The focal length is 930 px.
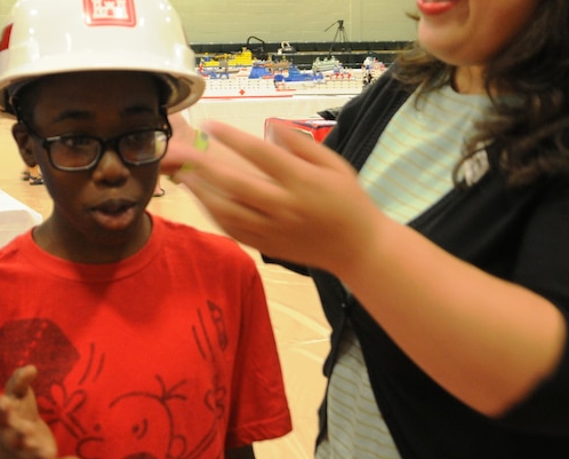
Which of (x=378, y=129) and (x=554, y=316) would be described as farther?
(x=378, y=129)

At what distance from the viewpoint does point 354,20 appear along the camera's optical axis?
18.2 m

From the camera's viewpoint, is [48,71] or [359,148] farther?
[359,148]

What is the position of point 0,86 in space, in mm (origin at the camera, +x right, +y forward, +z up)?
(-346, 1107, 173)

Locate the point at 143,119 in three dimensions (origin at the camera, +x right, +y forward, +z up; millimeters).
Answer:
(-170, 1107, 132)

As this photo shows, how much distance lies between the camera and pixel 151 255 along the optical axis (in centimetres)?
118

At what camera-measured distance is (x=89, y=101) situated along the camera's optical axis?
3.54 feet

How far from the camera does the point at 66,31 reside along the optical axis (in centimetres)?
106

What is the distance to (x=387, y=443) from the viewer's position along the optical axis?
1.10 metres

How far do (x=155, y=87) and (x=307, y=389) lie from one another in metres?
2.93

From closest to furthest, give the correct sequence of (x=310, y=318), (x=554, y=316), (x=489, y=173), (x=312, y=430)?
(x=554, y=316)
(x=489, y=173)
(x=312, y=430)
(x=310, y=318)

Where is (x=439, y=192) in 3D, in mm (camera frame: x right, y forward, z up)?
(182, 1110, 44)

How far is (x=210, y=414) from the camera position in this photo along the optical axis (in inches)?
45.7

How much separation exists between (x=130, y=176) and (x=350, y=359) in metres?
0.35

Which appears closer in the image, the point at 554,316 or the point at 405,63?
the point at 554,316

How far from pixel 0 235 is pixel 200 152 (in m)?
3.01

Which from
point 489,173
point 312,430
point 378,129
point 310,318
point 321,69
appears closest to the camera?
point 489,173

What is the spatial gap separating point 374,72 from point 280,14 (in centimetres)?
703

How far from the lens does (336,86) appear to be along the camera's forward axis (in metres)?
9.81

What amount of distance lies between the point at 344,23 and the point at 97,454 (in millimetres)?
17618

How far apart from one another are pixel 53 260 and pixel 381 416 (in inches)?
16.9

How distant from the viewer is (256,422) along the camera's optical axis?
49.2 inches

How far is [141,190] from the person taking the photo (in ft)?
3.65
